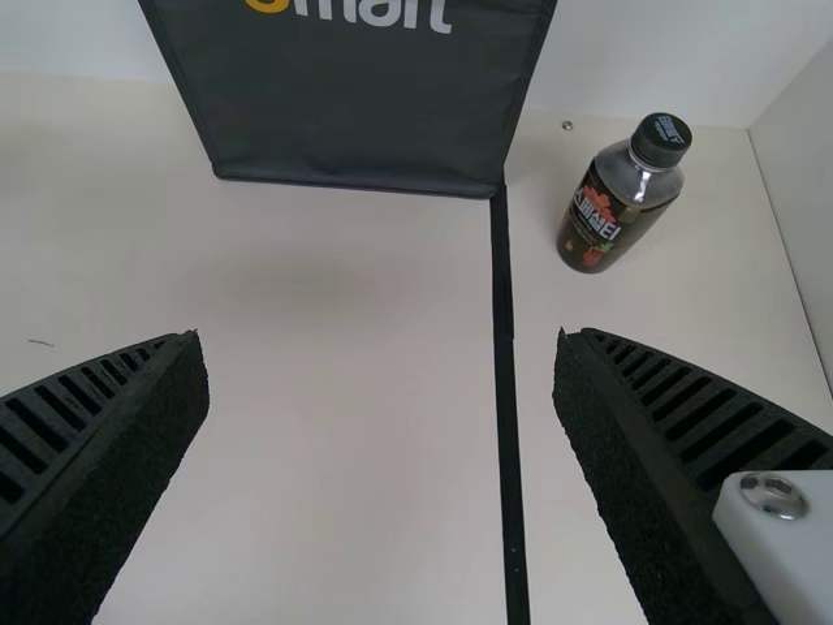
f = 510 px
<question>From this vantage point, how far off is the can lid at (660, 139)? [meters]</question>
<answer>~0.368 m</answer>
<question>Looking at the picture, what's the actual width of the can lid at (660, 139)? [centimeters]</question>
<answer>~3.8 cm</answer>
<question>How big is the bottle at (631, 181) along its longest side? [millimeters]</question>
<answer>~164 mm</answer>
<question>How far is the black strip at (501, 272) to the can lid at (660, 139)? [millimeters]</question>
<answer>~184 mm</answer>
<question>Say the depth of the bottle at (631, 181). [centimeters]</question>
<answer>~39.5 cm</answer>
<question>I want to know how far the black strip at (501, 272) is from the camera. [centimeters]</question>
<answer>~50.1 cm</answer>
